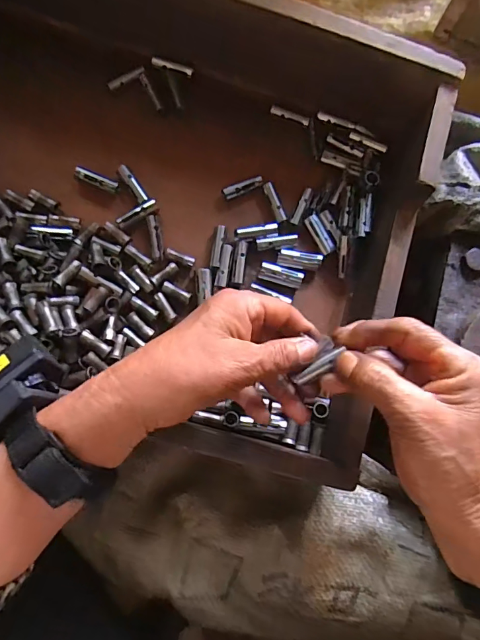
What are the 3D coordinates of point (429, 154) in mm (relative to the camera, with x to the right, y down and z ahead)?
(142, -124, 328)

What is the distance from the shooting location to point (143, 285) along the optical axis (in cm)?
36.1

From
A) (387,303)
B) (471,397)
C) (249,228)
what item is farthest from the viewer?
(249,228)

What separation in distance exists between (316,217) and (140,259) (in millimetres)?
157

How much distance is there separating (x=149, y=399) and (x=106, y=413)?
24 mm

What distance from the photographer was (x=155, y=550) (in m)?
0.342

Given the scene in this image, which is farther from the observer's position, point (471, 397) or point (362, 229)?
point (362, 229)

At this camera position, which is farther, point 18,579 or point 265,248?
point 265,248

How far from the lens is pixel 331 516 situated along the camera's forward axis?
0.351 metres

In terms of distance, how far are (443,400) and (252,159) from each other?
0.850 ft

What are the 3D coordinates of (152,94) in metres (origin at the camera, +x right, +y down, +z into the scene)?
(-0.077, -0.199, 0.385)

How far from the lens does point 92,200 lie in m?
0.381

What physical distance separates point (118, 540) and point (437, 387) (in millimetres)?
264

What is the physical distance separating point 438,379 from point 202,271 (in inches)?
7.83

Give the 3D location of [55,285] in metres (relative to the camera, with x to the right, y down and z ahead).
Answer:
(-0.139, -0.026, 0.331)

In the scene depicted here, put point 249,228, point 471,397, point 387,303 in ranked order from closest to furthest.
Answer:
point 471,397
point 387,303
point 249,228

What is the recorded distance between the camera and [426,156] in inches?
12.93

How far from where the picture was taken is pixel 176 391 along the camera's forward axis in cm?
23.4

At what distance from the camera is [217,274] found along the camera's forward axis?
0.367m

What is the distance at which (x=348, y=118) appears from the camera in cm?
40.7

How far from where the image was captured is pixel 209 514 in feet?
1.154

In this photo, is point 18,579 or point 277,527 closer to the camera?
point 18,579

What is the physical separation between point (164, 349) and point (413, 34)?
1.502 ft
